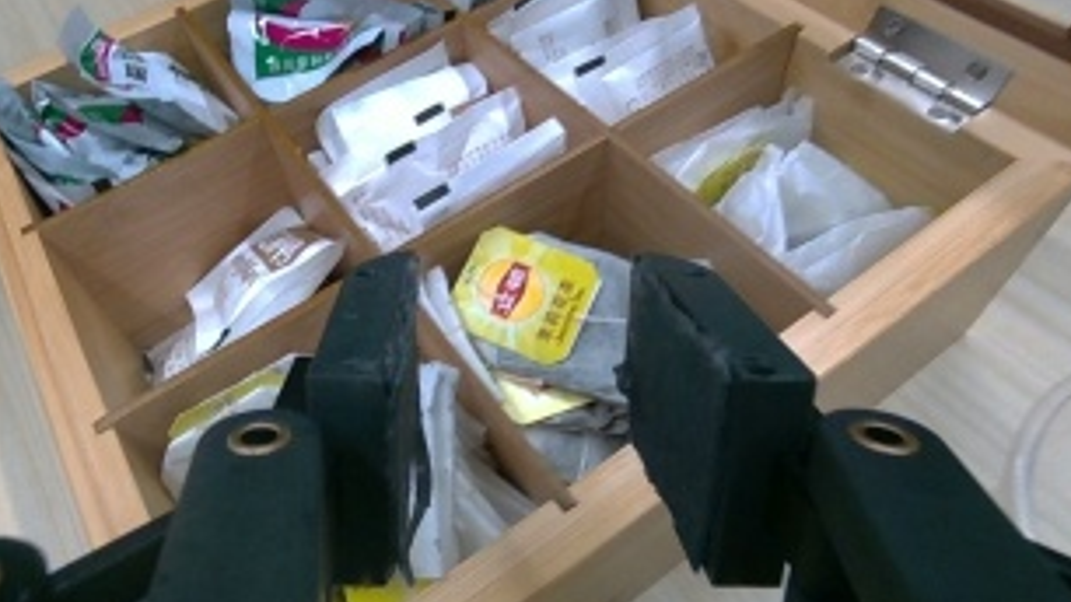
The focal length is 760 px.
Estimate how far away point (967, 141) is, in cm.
18.8
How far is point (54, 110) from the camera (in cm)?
23.7
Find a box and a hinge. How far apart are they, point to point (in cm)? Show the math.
Box: at (985, 152), depth ≈ 18.5 cm
Hinge: at (946, 78), depth ≈ 19.9 cm
Offset in the image plane ≈ 2.1 cm
Depth offset = 19.9 - 18.5 = 1.4 cm
Distance = √(offset in the image plane² + depth offset²) = √(2.1² + 1.4²) = 2.5 cm
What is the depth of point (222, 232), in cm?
23.5
